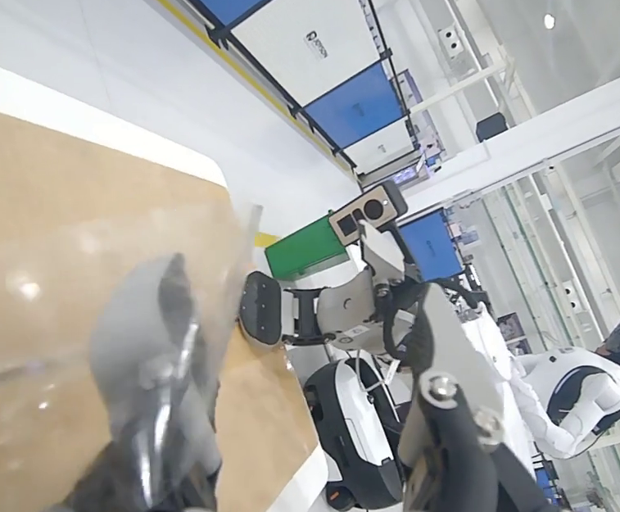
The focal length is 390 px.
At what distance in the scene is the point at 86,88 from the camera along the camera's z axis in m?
1.489

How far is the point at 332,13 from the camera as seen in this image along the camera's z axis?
3.108 m

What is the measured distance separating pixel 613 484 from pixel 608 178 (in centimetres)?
507.3

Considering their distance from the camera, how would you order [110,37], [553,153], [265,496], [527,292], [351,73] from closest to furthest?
[265,496]
[110,37]
[351,73]
[553,153]
[527,292]

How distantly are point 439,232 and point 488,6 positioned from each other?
3652 mm

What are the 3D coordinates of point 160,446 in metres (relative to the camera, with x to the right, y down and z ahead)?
(-0.030, 0.038, 0.075)

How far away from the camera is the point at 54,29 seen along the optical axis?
4.769ft

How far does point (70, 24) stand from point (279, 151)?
77.95 inches

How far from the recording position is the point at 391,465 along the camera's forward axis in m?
1.752

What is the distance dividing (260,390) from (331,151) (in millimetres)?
5244

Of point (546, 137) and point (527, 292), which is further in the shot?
point (527, 292)

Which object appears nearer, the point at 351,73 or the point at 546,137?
the point at 351,73

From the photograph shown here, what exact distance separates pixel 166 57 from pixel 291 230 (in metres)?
1.351

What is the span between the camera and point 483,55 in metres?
6.388

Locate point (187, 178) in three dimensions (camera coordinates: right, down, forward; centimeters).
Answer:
(-9.4, -5.9, 30.3)

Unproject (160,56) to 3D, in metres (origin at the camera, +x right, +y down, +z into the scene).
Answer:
(-0.802, -1.063, 2.133)

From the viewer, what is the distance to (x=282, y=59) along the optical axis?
3.428 m

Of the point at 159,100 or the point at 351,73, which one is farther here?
the point at 351,73

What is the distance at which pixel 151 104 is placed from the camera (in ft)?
6.136

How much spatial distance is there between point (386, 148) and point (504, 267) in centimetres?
320.7

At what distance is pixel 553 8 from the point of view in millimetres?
5988

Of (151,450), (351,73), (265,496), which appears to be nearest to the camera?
(151,450)

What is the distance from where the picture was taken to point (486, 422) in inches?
3.36
